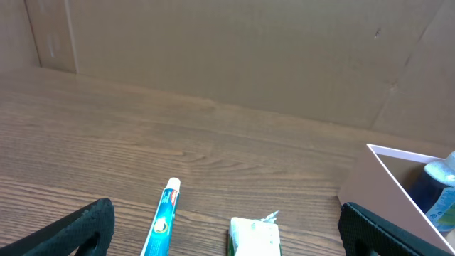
To bring the green-white packet to the toothpaste tube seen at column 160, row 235, is the motion to the right or to the left in the image?
Answer:
Left.
Is the gripper's fingertip position past the toothpaste tube after moving 4 cm forward? (yes/no)
Answer:
No.
